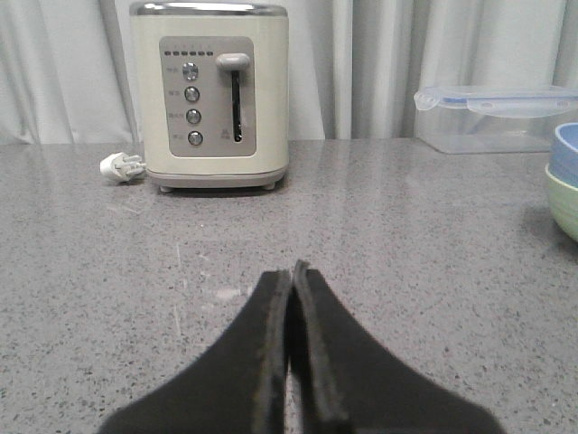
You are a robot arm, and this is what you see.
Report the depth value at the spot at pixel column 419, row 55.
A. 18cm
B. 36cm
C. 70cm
C
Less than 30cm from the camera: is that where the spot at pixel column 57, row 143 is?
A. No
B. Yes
A
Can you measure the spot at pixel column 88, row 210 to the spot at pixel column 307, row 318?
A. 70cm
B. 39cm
B
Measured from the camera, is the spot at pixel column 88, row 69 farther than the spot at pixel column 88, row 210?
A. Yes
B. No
A
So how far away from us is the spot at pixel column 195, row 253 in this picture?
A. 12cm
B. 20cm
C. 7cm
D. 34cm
D
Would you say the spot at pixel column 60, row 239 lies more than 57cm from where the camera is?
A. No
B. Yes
A
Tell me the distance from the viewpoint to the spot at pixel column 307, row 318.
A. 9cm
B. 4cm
A
